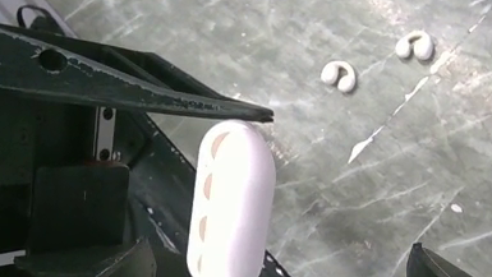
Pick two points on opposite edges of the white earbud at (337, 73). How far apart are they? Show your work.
Real size ≈ 2.8 cm
Edges: (325, 67), (356, 83)
Apparent size = √((356 - 325)² + (83 - 67)²) = 35 px
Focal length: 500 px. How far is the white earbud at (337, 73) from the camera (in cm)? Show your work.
Distance = focal length · real size / apparent size = 500 · 2.8 / 35 = 40.0 cm
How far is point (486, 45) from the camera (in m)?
0.366
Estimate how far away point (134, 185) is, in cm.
47.8
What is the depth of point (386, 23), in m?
0.394
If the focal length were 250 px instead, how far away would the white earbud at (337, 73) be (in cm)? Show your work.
Distance = focal length · real size / apparent size = 250 · 2.8 / 35 = 20.0 cm
